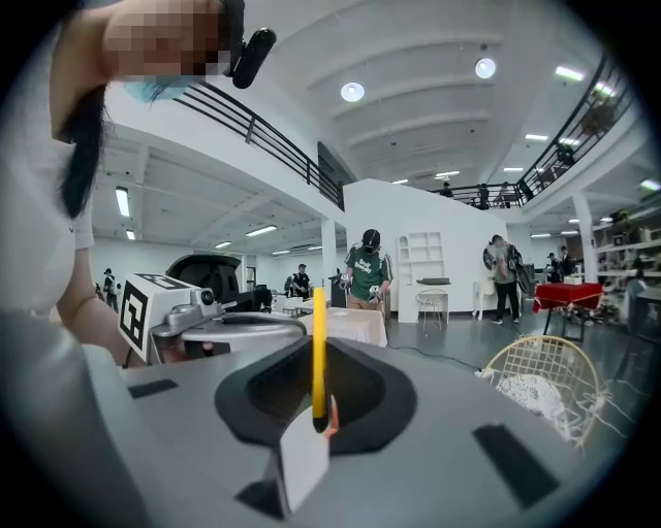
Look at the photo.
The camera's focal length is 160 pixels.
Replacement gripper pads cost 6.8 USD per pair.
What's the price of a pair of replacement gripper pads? A pair costs 6.8 USD.
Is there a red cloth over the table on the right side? Yes, there is.
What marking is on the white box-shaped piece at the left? Black-and-white square fiducial-style markers
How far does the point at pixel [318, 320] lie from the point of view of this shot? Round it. about 0.1 m
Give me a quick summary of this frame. A fisheye view from a gripper shows a slim yellow object up close, with a masked person at left and several people around a large white hall with an upper balcony.
